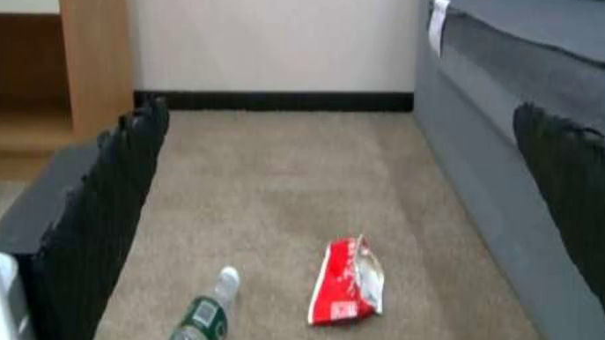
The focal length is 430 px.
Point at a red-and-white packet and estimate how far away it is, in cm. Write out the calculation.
Pixel: (347, 281)
Edges: (316, 280), (384, 280)
Apparent span = 384 - 316 = 68 px
Physical span ≈ 10.8 cm
Depth = focal length × physical span / apparent span = 430 × 10.8 / 68 = 68.3 cm
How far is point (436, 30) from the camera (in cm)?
96.1
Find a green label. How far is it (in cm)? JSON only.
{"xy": [202, 328], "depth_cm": 51.0}
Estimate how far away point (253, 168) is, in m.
1.01
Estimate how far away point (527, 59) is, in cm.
60.7
